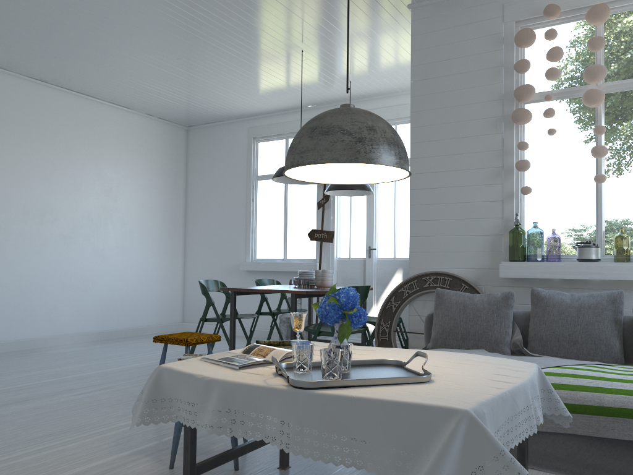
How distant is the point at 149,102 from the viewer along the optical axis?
849 cm

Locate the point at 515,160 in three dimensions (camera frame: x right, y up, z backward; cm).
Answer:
(172, 75, -473)

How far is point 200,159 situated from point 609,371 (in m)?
7.85

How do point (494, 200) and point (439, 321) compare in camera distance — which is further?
point (494, 200)

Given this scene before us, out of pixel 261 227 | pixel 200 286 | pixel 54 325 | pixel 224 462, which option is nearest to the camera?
pixel 224 462

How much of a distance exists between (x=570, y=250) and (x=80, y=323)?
264 inches

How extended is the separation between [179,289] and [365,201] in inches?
152

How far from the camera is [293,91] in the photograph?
7885mm

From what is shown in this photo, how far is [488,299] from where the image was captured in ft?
13.9

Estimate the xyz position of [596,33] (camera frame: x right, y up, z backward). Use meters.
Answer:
(2.29, 1.74, -4.47)

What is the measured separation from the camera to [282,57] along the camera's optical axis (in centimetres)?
659

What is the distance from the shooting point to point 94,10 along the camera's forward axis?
544cm

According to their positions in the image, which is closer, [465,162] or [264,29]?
[465,162]

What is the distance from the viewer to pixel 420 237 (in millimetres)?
5131

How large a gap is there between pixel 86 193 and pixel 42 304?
5.74ft

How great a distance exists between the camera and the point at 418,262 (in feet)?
16.8

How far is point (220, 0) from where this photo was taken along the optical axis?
520 centimetres

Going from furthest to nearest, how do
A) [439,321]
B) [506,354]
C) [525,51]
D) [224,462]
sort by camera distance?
[525,51] → [439,321] → [506,354] → [224,462]

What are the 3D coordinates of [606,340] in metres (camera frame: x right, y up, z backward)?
(2.00, -0.64, -3.78)

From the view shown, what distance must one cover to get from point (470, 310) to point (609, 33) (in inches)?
99.1

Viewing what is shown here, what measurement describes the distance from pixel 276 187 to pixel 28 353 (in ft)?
14.1

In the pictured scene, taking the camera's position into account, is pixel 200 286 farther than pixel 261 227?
No

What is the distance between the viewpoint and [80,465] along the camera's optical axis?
10.3 feet
